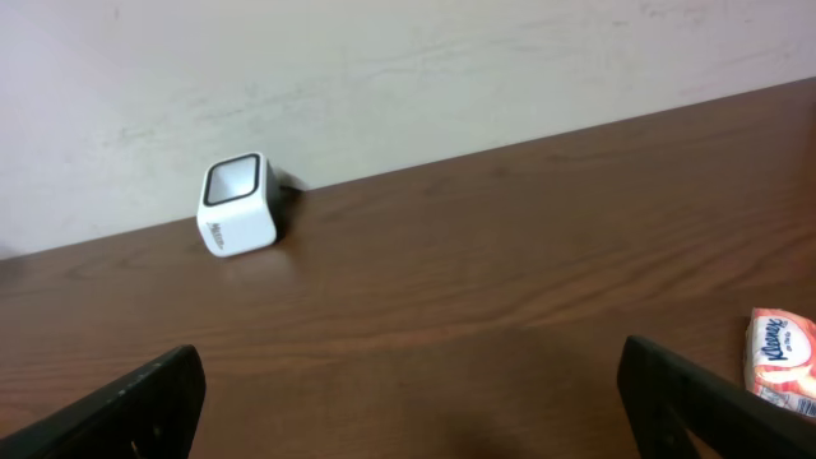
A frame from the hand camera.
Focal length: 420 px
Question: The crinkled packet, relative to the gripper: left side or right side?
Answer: right

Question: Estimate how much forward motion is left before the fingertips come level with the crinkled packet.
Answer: approx. 0.101 meters

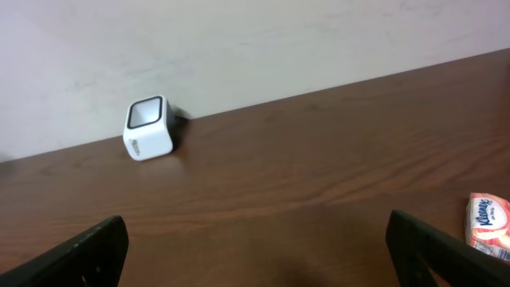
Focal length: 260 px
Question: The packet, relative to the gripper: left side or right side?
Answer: right

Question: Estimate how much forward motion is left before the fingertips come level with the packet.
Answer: approx. 0.102 meters

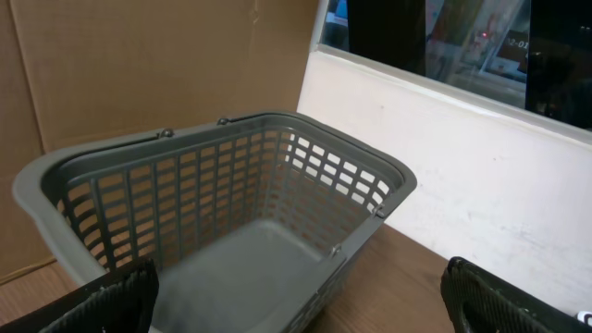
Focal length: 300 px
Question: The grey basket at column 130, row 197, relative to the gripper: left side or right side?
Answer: left

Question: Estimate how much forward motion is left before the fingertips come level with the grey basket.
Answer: approx. 0.260 meters

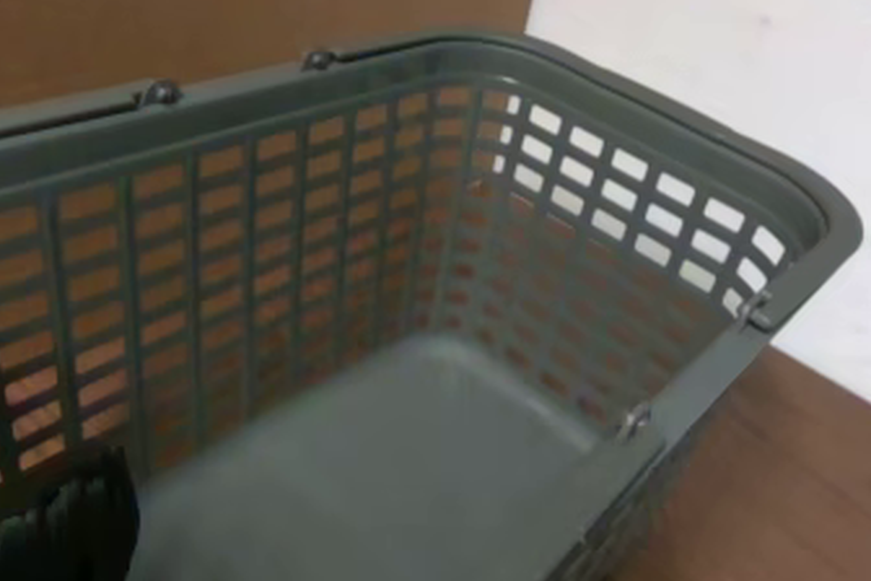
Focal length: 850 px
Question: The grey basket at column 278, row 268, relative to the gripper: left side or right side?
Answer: left

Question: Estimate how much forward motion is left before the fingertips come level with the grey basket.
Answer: approx. 0.366 meters

